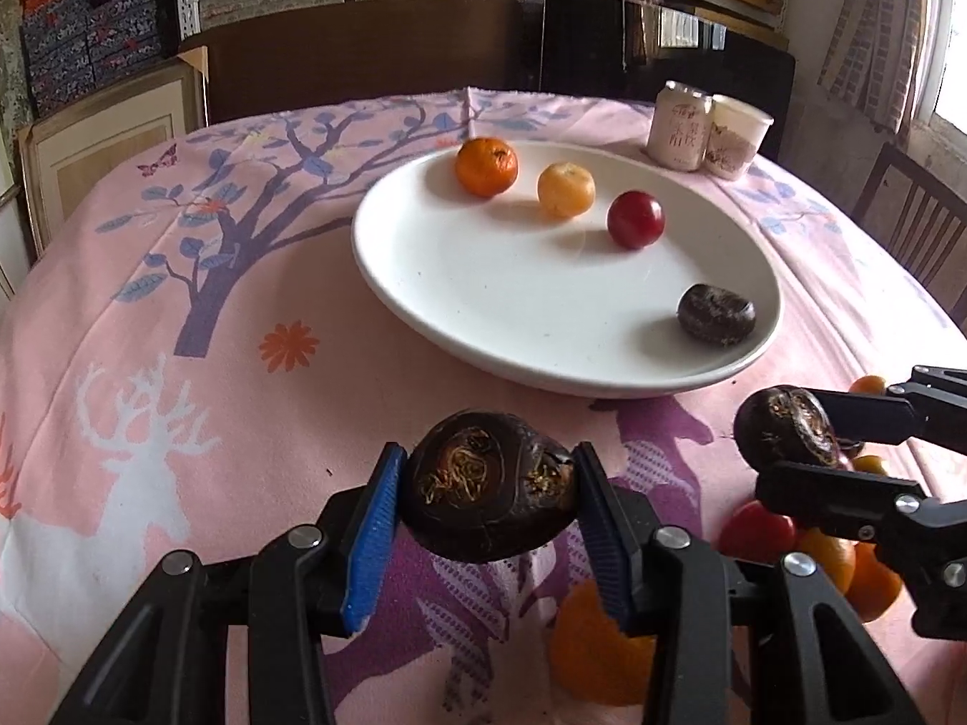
If fog creeps into the image from the bottom edge, which of the dark brown fruit located at (x=486, y=487) or the large orange located at (x=486, y=161) is swallowed first? The dark brown fruit
If a grayscale depth render shows close things white and distant things black, which would be blacker, the dark brown fruit located at (x=486, y=487) or the large orange located at (x=486, y=161)? The large orange
If the items were numbered upward starting from the bottom of the picture, which of the large orange located at (x=486, y=161) or the dark brown fruit located at (x=486, y=487) gets the smaller number? The dark brown fruit
